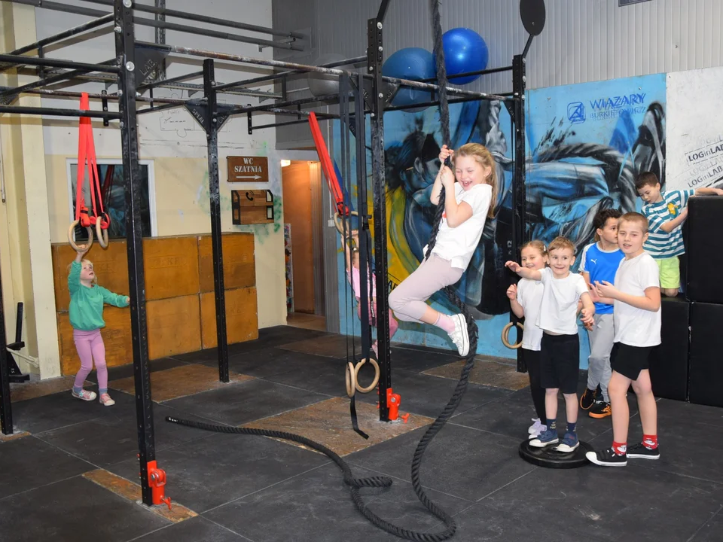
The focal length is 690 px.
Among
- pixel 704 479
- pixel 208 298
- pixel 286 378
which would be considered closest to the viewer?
pixel 704 479

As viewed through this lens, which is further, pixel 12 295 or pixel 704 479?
pixel 12 295

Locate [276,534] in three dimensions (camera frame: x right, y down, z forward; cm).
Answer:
(-41, 127, 332)

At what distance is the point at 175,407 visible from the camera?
5.53 metres

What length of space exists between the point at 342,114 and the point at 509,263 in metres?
1.34

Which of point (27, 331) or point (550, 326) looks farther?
point (27, 331)

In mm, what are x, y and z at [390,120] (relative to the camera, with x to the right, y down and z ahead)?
(326, -1692, 7670)

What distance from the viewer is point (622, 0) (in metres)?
5.71

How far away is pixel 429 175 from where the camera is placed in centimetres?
734

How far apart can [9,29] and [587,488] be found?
611 centimetres

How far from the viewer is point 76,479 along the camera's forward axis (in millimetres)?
4102

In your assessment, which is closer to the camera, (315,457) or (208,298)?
(315,457)

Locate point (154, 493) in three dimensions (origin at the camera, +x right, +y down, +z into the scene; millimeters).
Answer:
(-1095, 1179, 3659)

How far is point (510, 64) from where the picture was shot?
21.3ft

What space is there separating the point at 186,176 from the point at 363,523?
5.51 meters

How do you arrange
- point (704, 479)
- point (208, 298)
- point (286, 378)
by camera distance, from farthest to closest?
point (208, 298), point (286, 378), point (704, 479)

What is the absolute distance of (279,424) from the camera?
502 centimetres

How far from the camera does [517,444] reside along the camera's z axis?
173 inches

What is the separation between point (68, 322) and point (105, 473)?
295 centimetres

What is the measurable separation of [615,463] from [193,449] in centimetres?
266

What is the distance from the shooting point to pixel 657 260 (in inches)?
206

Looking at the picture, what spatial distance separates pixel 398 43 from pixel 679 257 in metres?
3.77

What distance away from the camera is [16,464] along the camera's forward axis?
4.38 metres
